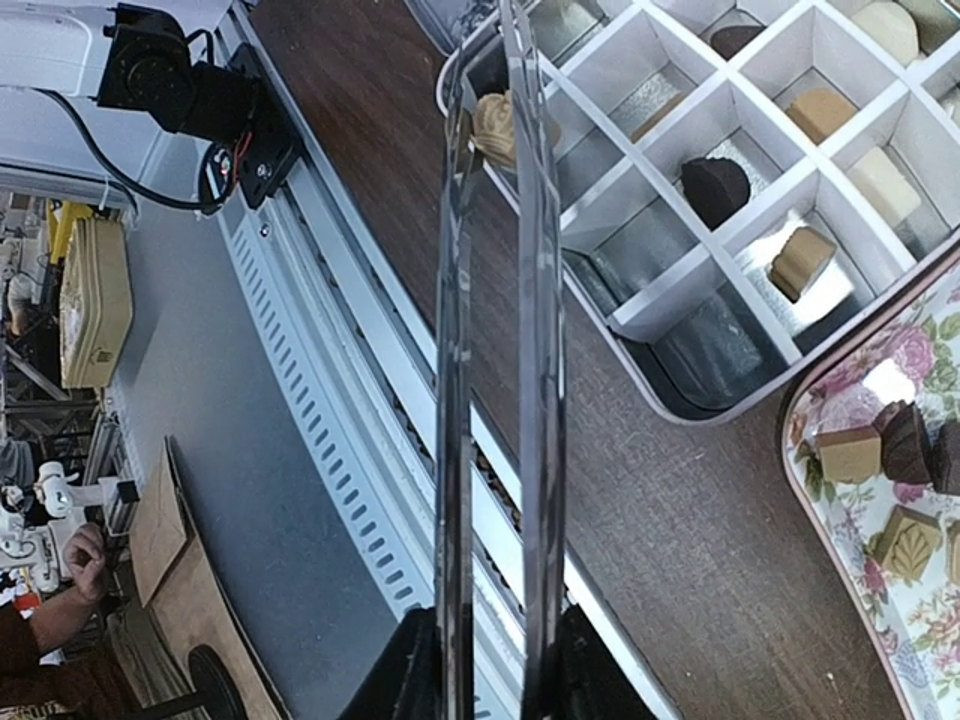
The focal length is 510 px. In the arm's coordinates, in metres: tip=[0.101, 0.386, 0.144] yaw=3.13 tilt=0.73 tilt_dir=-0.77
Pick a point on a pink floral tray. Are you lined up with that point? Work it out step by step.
Pink floral tray: pixel (905, 359)
Going straight down, the gripper lands at: (495, 628)
Offset right in the picture ≈ 0.100 m
Offset up in the picture ≈ 0.054 m
Picture right, in the arm's axes = (cos(yaw), sin(yaw)) = (cos(3.13), sin(3.13)) = (-1.000, 0.012)
Picture up, in the arm's axes = (-sin(yaw), cos(yaw)) = (-0.012, -1.000)
Move = offset right × picture right + offset up × picture up = 0.100 × (-1.000, 0.012) + 0.054 × (-0.012, -1.000) = (-0.101, -0.053) m
Target = tip + move = (0.101, 0.386) + (-0.101, -0.053) = (0.000, 0.333) m
Length of the move = √((-0.101)² + (-0.053)²) = 0.114 m
Lined up (within 0.02 m)? 0.114 ≥ 0.02, so no
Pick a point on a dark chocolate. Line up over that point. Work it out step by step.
Dark chocolate: pixel (714, 183)
Going straight down, the gripper lands at: (495, 628)
Offset right in the picture ≈ 0.034 m
Offset up in the picture ≈ 0.119 m
Picture right, in the arm's axes = (cos(yaw), sin(yaw)) = (cos(3.13), sin(3.13)) = (-1.000, 0.012)
Picture up, in the arm's axes = (-sin(yaw), cos(yaw)) = (-0.012, -1.000)
Move = offset right × picture right + offset up × picture up = 0.034 × (-1.000, 0.012) + 0.119 × (-0.012, -1.000) = (-0.035, -0.119) m
Target = tip + move = (0.101, 0.386) + (-0.035, -0.119) = (0.066, 0.267) m
Length of the move = √((-0.035)² + (-0.119)²) = 0.124 m
Lined up before moving (within 0.02 m)? 0.124 ≥ 0.02, so no
